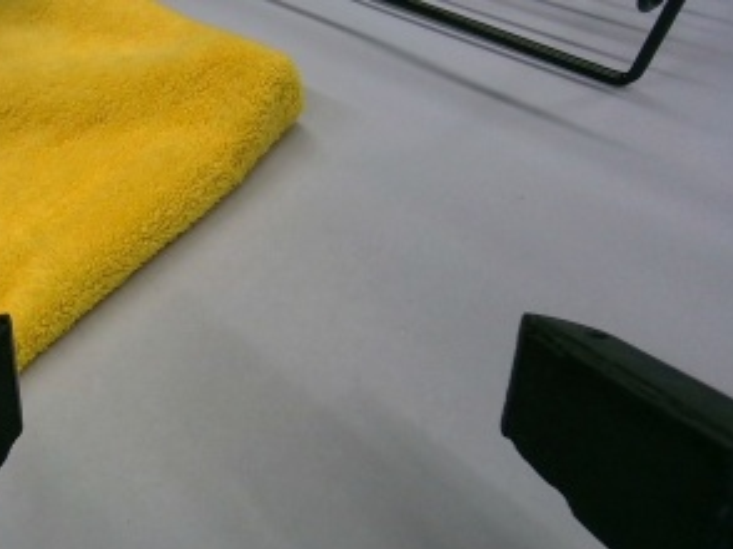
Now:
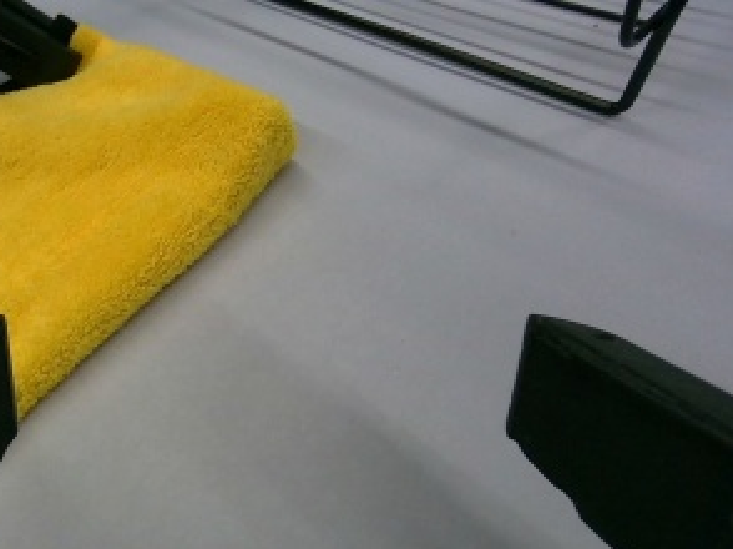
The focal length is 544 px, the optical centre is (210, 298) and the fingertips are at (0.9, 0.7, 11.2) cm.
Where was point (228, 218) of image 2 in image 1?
[233, 175]
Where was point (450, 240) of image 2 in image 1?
[456, 205]
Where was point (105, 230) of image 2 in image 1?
[107, 185]
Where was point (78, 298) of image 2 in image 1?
[79, 251]
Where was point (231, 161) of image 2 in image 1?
[238, 118]
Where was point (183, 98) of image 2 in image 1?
[188, 51]
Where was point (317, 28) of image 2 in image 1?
out of view
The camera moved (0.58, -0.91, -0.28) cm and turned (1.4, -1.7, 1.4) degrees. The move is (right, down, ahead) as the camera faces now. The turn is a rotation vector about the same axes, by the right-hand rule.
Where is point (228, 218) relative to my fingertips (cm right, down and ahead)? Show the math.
Same point in image 1: (233, 175)
Lens distortion: small
With the camera's turn undone = (233, 175) rotated by (-1.4, 1.7, -1.4) degrees = (246, 188)
Shift in y = 188 - 218 = -30 px
Pixels from centre = 188 - 298 = -110 px
Depth = (focal length × move down - pixels from centre × move ahead) / shift = (544 × (-0.91) - (-110) × (-0.28)) / (-30) = (-495.04 - 30.8) / (-30) = -525.84 / (-30) = 17.5 cm
Right of the camera = (x - centre x) × depth / focal length = (228 - 210) × 17.5 / 544 = 0.6 cm
Down from the camera = (y - centre y) × depth / focal length = (218 - 298) × 17.5 / 544 = -2.6 cm
Offset = (right, down, depth) - fingertips = (0.6, -2.6, 17.5) - (0.9, 0.7, 11.2) = (-0.3, -3.3, 6.3) cm
Between the fingers? no
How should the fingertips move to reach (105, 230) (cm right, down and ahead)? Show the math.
Same point in image 1: (107, 185)
Lens distortion: small
With the camera's turn undone = (107, 185) rotated by (-1.4, 1.7, -1.4) degrees = (122, 202)
Shift in y = 202 - 230 = -28 px
Pixels from centre = 202 - 298 = -96 px
Depth = (focal length × move down - pixels from centre × move ahead) / shift = (544 × (-0.91) - (-96) × (-0.28)) / (-28) = (-495.04 - 26.88) / (-28) = -521.92 / (-28) = 18.6 cm
Right of the camera = (x - centre x) × depth / focal length = (105 - 210) × 18.6 / 544 = -3.6 cm
Down from the camera = (y - centre y) × depth / focal length = (230 - 298) × 18.6 / 544 = -2.3 cm
Offset = (right, down, depth) - fingertips = (-3.6, -2.3, 18.6) - (0.9, 0.7, 11.2) = (-4.5, -3.0, 7.4) cm
Between the fingers? no
